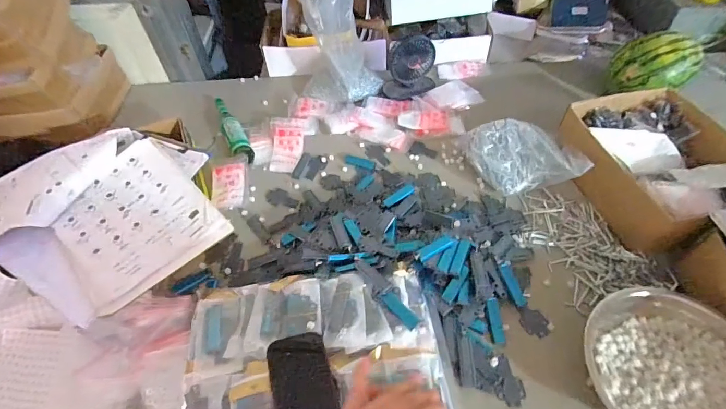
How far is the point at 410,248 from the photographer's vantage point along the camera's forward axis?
0.689 m

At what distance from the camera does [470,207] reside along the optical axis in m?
0.802

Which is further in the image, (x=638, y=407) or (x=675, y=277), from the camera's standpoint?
(x=675, y=277)

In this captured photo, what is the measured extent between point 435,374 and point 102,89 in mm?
1027

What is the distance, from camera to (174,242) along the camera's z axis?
66.7 cm

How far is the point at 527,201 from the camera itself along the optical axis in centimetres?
80.4

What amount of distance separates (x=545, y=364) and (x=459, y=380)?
15.7 cm

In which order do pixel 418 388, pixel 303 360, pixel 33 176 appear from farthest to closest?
pixel 33 176
pixel 303 360
pixel 418 388

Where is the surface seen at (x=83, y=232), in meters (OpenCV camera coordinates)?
(-0.475, 0.047, 0.661)

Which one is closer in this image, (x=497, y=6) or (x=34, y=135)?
(x=34, y=135)

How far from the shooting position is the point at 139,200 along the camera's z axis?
2.297ft

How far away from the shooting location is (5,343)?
2.142 ft

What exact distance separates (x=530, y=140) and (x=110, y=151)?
2.778 ft

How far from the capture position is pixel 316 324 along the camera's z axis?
23.73 inches

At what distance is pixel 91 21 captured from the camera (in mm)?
971

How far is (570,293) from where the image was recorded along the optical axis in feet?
2.231

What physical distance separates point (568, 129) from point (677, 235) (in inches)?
11.25

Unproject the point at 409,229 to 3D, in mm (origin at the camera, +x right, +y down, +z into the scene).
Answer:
(88, 47, 740)

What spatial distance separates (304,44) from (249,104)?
0.726 feet

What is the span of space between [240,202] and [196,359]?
1.171 feet

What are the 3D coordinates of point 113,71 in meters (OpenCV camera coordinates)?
(-0.665, -0.353, 1.036)

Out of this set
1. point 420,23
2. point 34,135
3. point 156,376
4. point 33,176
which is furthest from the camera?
point 420,23

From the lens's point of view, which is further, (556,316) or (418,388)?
(556,316)
